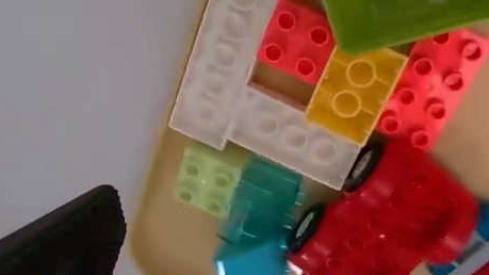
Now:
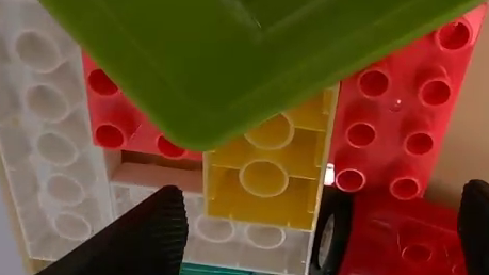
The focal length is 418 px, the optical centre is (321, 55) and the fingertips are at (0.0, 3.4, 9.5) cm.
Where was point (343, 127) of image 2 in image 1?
[399, 89]
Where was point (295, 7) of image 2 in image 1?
[400, 10]
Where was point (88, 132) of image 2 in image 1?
[245, 53]
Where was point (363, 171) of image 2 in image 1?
[400, 121]
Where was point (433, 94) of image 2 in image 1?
[452, 84]
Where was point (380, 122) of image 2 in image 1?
[419, 92]
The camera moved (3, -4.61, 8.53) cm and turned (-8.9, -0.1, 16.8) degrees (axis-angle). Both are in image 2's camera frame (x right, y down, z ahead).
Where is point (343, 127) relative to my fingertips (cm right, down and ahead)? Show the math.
Match in image 1: (399, 89)
Lens distortion: small
With the camera's turn undone = (399, 89) rotated by (8.9, 0.1, -16.8) degrees = (397, 1)
Disparity in y = 1 − 127 = -126 px
Pixels from centre = 1 − 55 = -54 px
Depth = (focal length × move down − pixels from centre × move ahead) ÷ disparity = (418 × (-4.61) − (-54) × 8.53) ÷ (-126) = (-1926.98 − (-460.62)) ÷ (-126) = -1466.36 ÷ (-126) = 11.6 cm
Right of the camera = (x − centre x) × depth ÷ focal length = (343 − 321) × 11.6 ÷ 418 = 0.6 cm
Down from the camera = (y − centre y) × depth ÷ focal length = (127 − 55) × 11.6 ÷ 418 = 2.0 cm
Offset = (right, down, depth) − fingertips = (0.6, 2.0, 11.6) − (0.0, 3.4, 9.5) = (0.6, -1.4, 2.1) cm
If I closed now, would that point be between the fingertips? no
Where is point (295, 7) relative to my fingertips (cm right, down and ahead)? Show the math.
Match in image 1: (400, 10)
Lens distortion: small
With the camera's turn undone = (400, 10) rotated by (8.9, 0.1, -16.8) degrees = (377, -79)
Disparity in y = -79 − 7 = -86 px
Pixels from centre = -79 − 55 = -134 px
Depth = (focal length × move down − pixels from centre × move ahead) ÷ disparity = (418 × (-4.61) − (-134) × 8.53) ÷ (-86) = (-1926.98 − (-1143.02)) ÷ (-86) = -783.96 ÷ (-86) = 9.1 cm
Right of the camera = (x − centre x) × depth ÷ focal length = (295 − 321) × 9.1 ÷ 418 = -0.6 cm
Down from the camera = (y − centre y) × depth ÷ focal length = (7 − 55) × 9.1 ÷ 418 = -1.0 cm
Offset = (right, down, depth) − fingertips = (-0.6, -1.0, 9.1) − (0.0, 3.4, 9.5) = (-0.6, -4.4, -0.4) cm
If I closed now, would that point be between the fingertips? no
